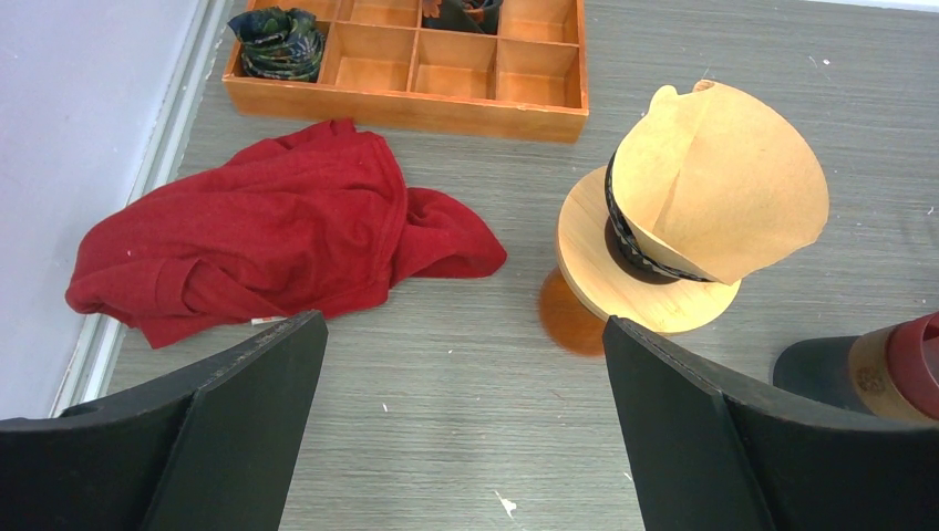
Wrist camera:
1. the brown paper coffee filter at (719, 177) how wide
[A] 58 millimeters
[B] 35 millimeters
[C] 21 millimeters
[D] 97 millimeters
[D] 97 millimeters
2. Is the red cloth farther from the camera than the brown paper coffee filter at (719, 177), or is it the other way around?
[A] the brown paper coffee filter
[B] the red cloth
[B] the red cloth
